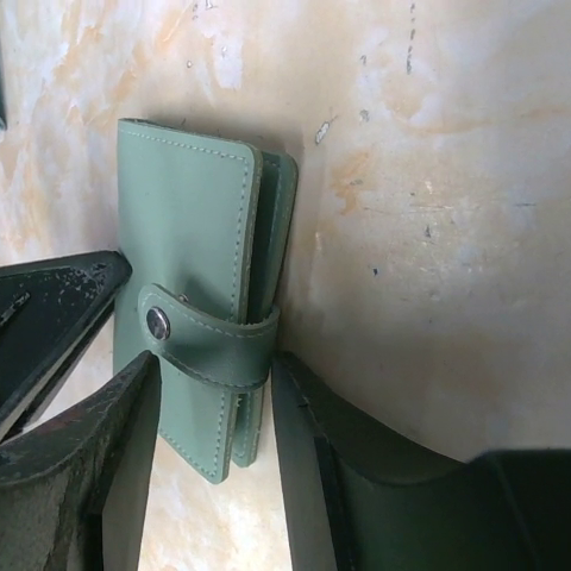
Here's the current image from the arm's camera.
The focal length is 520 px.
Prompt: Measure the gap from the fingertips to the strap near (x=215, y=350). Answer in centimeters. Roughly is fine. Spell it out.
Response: one centimetre

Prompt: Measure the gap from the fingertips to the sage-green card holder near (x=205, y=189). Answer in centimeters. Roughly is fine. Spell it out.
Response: five centimetres

